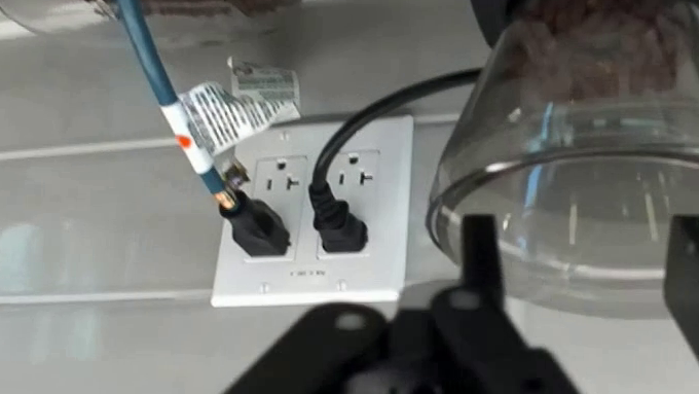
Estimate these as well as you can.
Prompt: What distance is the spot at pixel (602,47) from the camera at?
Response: Around 24.2 cm

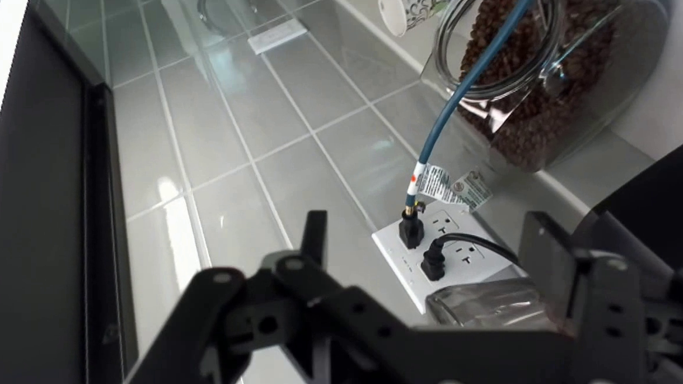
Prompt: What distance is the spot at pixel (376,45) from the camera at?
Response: Around 80.0 cm

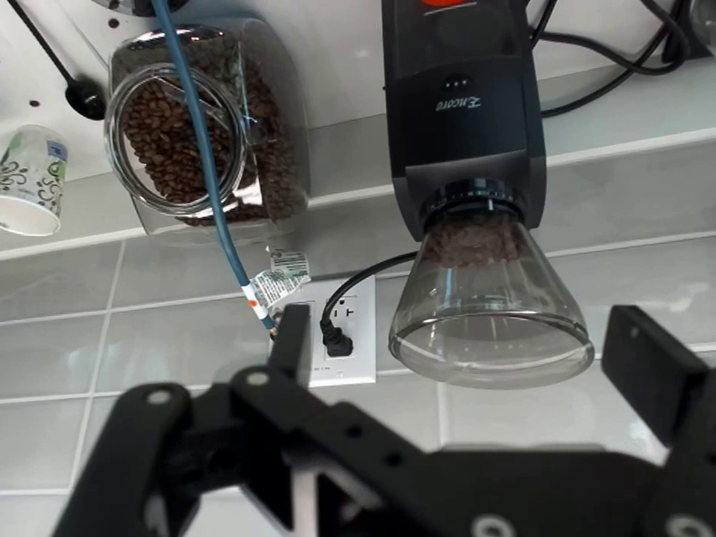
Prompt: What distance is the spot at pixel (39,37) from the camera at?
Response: Around 54.6 cm

